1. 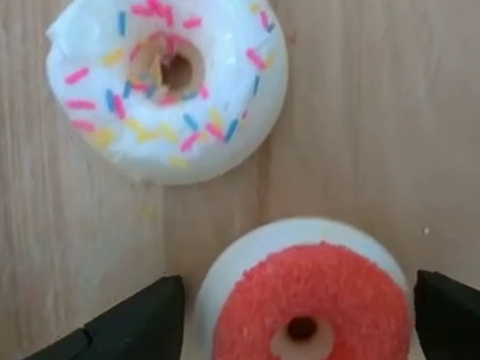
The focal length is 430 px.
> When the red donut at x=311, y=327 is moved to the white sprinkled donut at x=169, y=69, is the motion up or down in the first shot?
up
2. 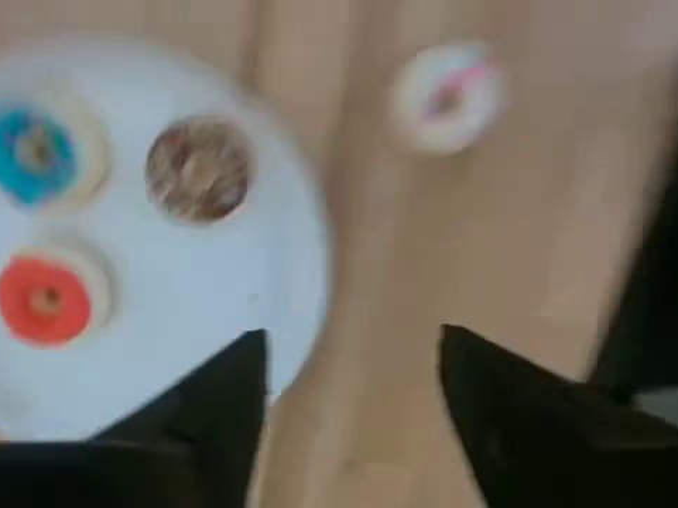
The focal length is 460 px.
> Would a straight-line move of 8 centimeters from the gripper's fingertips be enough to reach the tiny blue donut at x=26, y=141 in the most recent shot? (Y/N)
N
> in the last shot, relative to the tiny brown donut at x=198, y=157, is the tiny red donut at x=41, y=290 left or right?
left
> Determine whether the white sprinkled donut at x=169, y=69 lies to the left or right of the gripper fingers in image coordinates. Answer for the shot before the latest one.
left
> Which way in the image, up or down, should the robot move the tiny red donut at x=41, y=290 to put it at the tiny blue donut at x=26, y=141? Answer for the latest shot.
up
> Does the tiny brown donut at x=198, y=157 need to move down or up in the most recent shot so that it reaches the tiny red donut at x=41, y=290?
down
